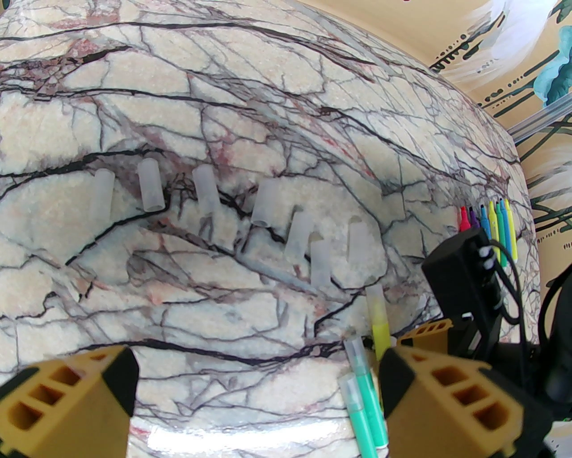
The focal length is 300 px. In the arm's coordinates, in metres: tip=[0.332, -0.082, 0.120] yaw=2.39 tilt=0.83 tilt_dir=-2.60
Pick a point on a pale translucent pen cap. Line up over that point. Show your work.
Pale translucent pen cap: pixel (354, 345)
Where the gripper would land: (197, 334)
Offset right in the picture ≈ 0.125 m
Offset up in the picture ≈ -0.016 m
Picture right, in the arm's axes = (cos(yaw), sin(yaw)) = (cos(2.39), sin(2.39)) = (-0.731, 0.683)
Picture up, in the arm's axes = (-sin(yaw), cos(yaw)) = (-0.683, -0.731)
Move = offset right × picture right + offset up × picture up = 0.125 × (-0.731, 0.683) + (-0.016) × (-0.683, -0.731) = (-0.080, 0.097) m
Goal = tip + move = (0.332, -0.082) + (-0.080, 0.097) = (0.252, 0.015) m
Length of the move = √((-0.080)² + 0.097²) = 0.126 m
Already lined up (within 0.02 m)? 0.126 ≥ 0.02, so no
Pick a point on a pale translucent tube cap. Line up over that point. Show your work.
Pale translucent tube cap: pixel (148, 169)
Where the gripper would land: (197, 334)
Offset right in the picture ≈ -0.043 m
Offset up in the picture ≈ 0.116 m
Picture right, in the arm's axes = (cos(yaw), sin(yaw)) = (cos(2.39), sin(2.39)) = (-0.731, 0.683)
Picture up, in the arm's axes = (-sin(yaw), cos(yaw)) = (-0.683, -0.731)
Move = offset right × picture right + offset up × picture up = -0.043 × (-0.731, 0.683) + 0.116 × (-0.683, -0.731) = (-0.048, -0.114) m
Goal = tip + move = (0.332, -0.082) + (-0.048, -0.114) = (0.284, -0.196) m
Length of the move = √((-0.048)² + (-0.114)²) = 0.124 m
Already lined up (within 0.02 m)? 0.124 ≥ 0.02, so no
